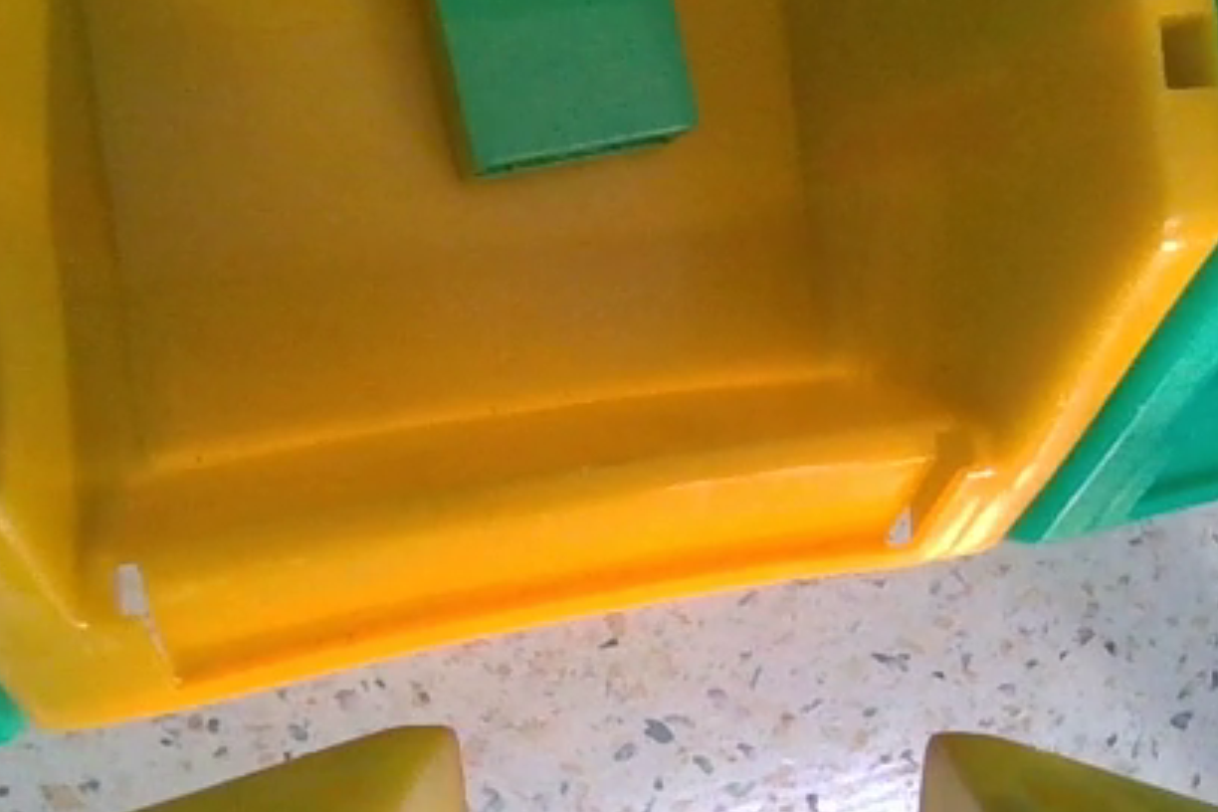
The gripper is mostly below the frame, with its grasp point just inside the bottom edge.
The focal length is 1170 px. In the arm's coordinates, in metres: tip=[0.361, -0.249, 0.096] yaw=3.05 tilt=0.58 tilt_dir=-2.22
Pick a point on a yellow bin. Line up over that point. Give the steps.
Yellow bin: at (464, 517)
Spot straight below the gripper: (557, 654)
Gap right in the image ≈ -0.013 m
Gap up in the image ≈ 0.018 m
Image right, in the arm's axes = (cos(yaw), sin(yaw)) = (cos(3.05), sin(3.05)) = (-0.996, 0.091)
Image up, in the arm's axes = (-sin(yaw), cos(yaw)) = (-0.091, -0.996)
Move = gap right · image right + gap up · image up = -0.013 · (-0.996, 0.091) + 0.018 · (-0.091, -0.996) = (0.011, -0.019) m
Goal = tip + move = (0.361, -0.249) + (0.011, -0.019) = (0.372, -0.268) m
Distance to move = √(0.011² + (-0.019)²) = 0.022 m
Lined up before moving (within 0.02 m)? 0.022 ≥ 0.02, so no
